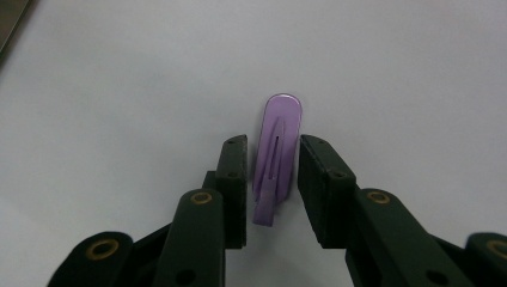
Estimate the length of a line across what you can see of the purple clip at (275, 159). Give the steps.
True size: about 5.5 cm
Edges: (266, 225), (285, 94)
Apparent size = sqrt((285 - 266)^2 + (225 - 94)^2) = 132 px
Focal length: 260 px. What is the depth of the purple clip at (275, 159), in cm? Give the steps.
Depth = focal length * true size / apparent size = 260 * 5.5 / 132 = 10.8 cm
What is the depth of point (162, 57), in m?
0.11
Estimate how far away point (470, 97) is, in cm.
10.5
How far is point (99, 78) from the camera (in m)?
0.11
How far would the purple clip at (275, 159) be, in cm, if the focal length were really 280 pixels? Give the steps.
Depth = focal length * true size / apparent size = 280 * 5.5 / 132 = 11.7 cm
